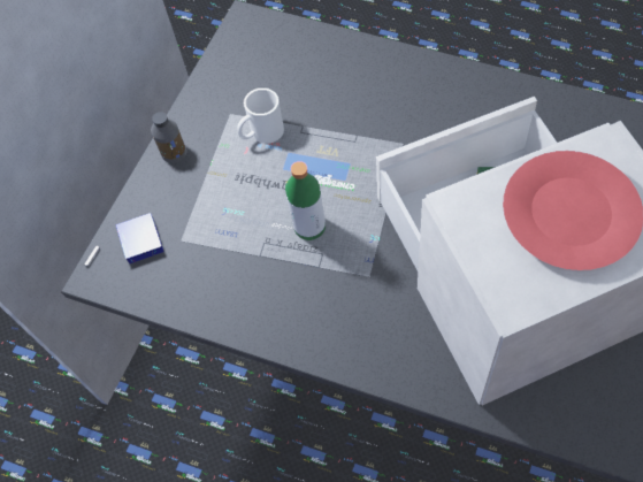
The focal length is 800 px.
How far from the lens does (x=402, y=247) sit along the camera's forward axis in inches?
63.10

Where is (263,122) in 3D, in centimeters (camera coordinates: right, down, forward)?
(-12.0, -24.9, 168.9)

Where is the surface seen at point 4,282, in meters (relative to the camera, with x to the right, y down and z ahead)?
(-0.699, 0.092, 1.821)

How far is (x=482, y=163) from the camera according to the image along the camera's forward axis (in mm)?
1666

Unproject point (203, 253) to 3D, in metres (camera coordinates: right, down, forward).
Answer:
(-0.238, 0.026, 1.633)

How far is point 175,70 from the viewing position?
227.6cm

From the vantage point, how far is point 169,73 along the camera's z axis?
2249mm

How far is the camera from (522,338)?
118.9 centimetres

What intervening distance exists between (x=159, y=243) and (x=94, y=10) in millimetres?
597

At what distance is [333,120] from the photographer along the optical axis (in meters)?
1.772

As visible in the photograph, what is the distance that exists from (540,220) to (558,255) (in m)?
0.071

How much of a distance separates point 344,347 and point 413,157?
15.52 inches

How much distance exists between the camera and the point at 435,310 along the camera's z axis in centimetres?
147.8

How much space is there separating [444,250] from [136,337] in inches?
59.94

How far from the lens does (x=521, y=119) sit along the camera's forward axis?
5.177 ft

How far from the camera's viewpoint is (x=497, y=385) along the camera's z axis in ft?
4.460

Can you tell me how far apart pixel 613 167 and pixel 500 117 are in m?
0.350
